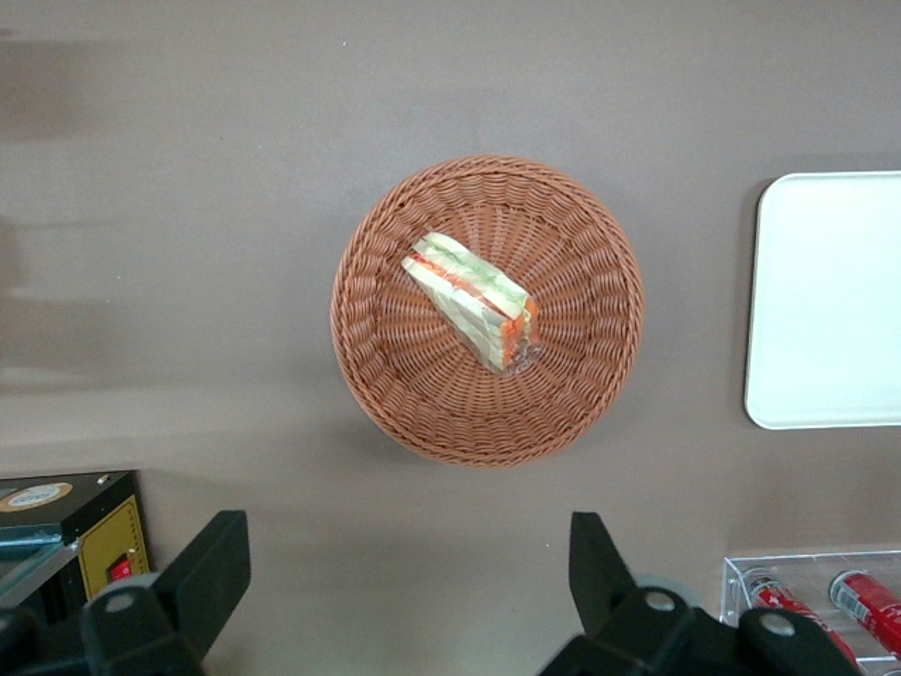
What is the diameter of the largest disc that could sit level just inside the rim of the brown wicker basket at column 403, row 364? about 27 centimeters
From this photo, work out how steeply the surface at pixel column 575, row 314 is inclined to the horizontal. about 6°
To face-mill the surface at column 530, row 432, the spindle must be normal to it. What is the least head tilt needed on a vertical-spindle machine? about 58°
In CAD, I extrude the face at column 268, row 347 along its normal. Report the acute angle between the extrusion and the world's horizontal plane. about 90°
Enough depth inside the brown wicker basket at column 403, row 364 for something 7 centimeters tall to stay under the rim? no
